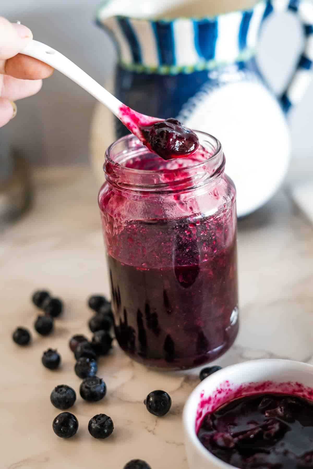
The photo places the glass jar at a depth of 461mm.
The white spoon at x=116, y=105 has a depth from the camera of 472mm.
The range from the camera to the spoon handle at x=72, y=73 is 456mm.
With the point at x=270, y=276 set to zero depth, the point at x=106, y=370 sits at -76mm.
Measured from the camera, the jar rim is 457mm away.
